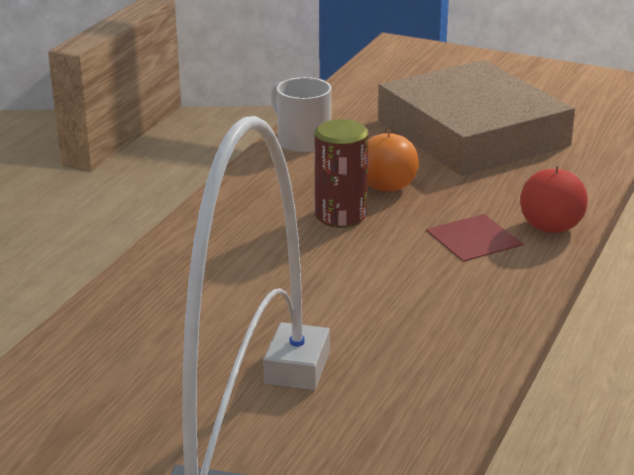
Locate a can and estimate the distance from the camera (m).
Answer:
[341, 172], 1.545 m

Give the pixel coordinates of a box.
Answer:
[475, 116]

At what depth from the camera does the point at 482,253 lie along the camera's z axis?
152.5 cm

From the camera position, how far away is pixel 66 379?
4.295ft

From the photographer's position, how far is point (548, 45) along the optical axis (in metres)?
4.07

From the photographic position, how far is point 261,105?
4.14m

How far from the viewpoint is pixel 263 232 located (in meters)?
1.58

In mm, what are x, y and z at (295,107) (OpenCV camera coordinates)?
(-29, -179, 1745)

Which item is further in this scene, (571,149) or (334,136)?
(571,149)

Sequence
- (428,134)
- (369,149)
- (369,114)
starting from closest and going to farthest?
(369,149) < (428,134) < (369,114)

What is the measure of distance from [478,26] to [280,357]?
9.544 ft

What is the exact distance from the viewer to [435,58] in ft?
6.83

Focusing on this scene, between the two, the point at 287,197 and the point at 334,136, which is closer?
the point at 287,197

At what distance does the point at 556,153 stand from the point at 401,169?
26.6 cm

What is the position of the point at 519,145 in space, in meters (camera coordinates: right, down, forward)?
(0.277, -0.125, 1.740)

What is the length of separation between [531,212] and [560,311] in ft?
0.56

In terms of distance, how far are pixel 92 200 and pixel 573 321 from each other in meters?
1.39

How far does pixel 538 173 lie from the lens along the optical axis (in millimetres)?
1557

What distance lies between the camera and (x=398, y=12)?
337.5cm
